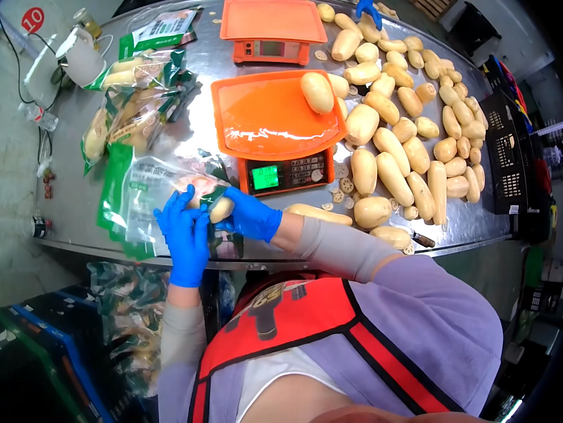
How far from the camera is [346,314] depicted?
218mm

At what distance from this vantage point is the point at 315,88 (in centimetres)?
39.6

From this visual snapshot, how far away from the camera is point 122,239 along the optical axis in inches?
17.37

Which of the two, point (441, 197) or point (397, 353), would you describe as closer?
point (397, 353)

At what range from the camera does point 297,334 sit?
8.56 inches

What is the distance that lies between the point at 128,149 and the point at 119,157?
0.097ft

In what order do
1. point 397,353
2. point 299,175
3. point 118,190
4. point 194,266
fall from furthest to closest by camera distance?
point 299,175 > point 118,190 > point 194,266 > point 397,353

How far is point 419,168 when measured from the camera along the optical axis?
0.55 m

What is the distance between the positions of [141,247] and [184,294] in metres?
0.23

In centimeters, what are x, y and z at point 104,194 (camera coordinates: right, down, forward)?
(-38.5, -3.6, 35.7)

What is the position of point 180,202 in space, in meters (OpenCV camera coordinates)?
(-0.165, -0.015, 0.326)

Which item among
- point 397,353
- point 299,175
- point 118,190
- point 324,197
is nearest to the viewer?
point 397,353

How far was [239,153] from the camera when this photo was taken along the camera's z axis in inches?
16.79

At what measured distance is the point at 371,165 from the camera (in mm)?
508

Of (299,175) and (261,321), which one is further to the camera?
(299,175)

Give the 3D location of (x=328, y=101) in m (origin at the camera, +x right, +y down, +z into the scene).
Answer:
(0.104, -0.228, 0.407)

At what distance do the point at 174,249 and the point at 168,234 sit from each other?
0.091 feet

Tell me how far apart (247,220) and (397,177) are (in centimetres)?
41.1

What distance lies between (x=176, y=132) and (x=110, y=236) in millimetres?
342

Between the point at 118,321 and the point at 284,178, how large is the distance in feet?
2.13

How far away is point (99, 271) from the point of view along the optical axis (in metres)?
0.45

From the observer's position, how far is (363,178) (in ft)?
1.68
